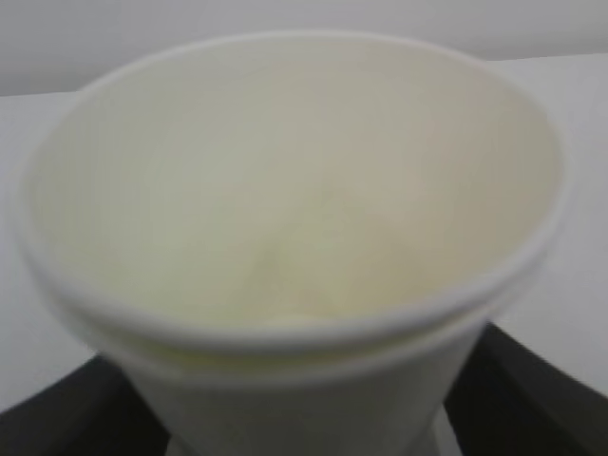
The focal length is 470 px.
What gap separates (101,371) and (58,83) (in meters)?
0.271

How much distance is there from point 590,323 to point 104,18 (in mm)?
283

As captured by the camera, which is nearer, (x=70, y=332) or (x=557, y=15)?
(x=70, y=332)

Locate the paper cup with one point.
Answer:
(286, 190)

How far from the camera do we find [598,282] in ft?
0.523

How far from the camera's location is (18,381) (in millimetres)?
133

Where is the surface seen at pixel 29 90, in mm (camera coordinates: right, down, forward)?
(-174, -77, 299)

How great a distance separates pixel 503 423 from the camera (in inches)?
3.27

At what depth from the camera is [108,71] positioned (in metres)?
0.298

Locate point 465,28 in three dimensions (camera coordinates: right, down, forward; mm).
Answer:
(108, -123, 314)

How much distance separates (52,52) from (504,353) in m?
0.300

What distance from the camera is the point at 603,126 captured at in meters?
0.241

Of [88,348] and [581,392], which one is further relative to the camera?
[88,348]

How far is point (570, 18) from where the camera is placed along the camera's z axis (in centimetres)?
32.1

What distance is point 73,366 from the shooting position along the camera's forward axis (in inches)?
5.38

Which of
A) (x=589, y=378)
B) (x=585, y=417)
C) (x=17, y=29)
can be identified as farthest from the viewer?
(x=17, y=29)

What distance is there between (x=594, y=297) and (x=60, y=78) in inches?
12.11

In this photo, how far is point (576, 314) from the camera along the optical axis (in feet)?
0.489
